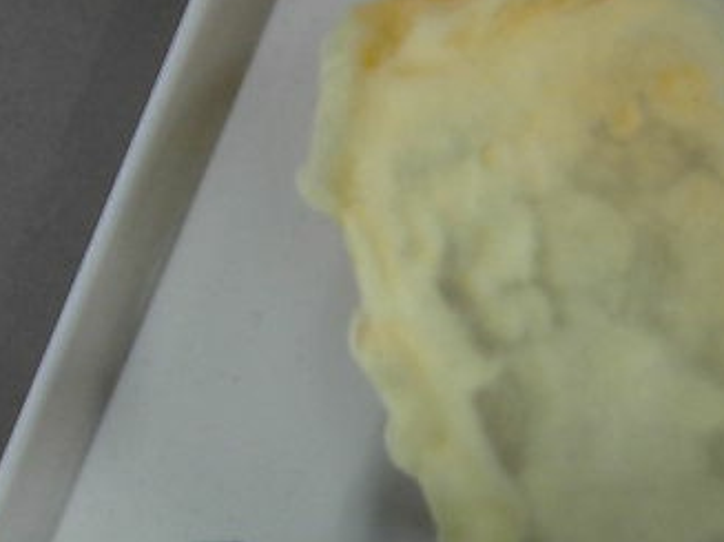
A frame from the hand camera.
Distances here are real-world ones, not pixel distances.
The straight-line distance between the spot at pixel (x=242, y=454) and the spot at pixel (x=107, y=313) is 3.2 cm.
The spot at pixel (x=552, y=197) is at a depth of 12.7 cm.
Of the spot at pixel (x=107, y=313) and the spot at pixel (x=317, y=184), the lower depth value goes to the spot at pixel (x=317, y=184).
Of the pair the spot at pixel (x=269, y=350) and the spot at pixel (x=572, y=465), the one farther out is the spot at pixel (x=269, y=350).
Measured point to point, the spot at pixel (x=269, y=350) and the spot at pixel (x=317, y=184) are 4.4 cm apart.
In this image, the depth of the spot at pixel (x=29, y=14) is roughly 16.5 cm.
